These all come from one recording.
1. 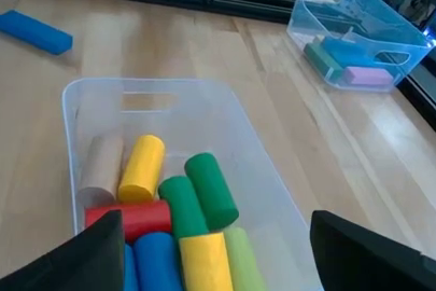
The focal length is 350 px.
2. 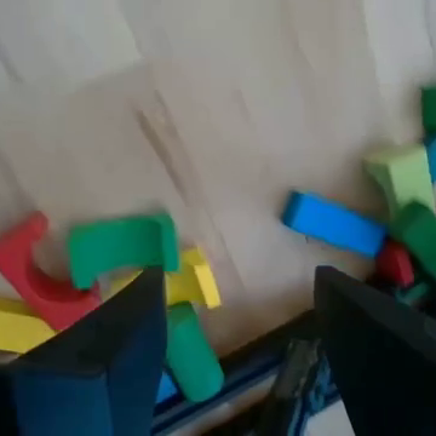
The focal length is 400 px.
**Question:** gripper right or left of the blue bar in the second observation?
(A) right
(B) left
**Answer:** (B) left

